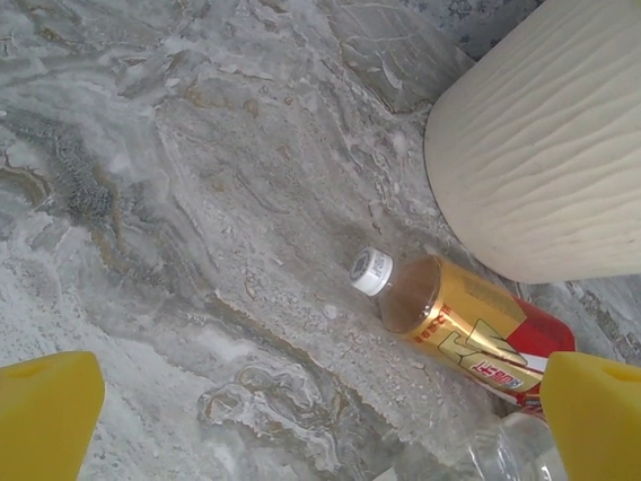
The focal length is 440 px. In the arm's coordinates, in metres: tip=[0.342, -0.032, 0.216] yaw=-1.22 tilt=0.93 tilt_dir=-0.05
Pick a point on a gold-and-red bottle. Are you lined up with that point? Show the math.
Gold-and-red bottle: pixel (458, 317)
Going straight down, the gripper lands at: (164, 385)
Error right in the image ≈ 0.171 m
Error up in the image ≈ 0.042 m
Image right, in the arm's axes = (cos(yaw), sin(yaw)) = (cos(-1.22), sin(-1.22)) = (0.344, -0.939)
Image up, in the arm's axes = (-sin(yaw), cos(yaw)) = (0.939, 0.344)
Move = error right · image right + error up · image up = 0.171 · (0.344, -0.939) + 0.042 · (0.939, 0.344) = (0.098, -0.146) m
Goal = tip + move = (0.342, -0.032) + (0.098, -0.146) = (0.440, -0.178) m
Length of the move = √(0.098² + (-0.146)²) = 0.176 m
Lined up (within 0.02 m)? 0.176 ≥ 0.02, so no
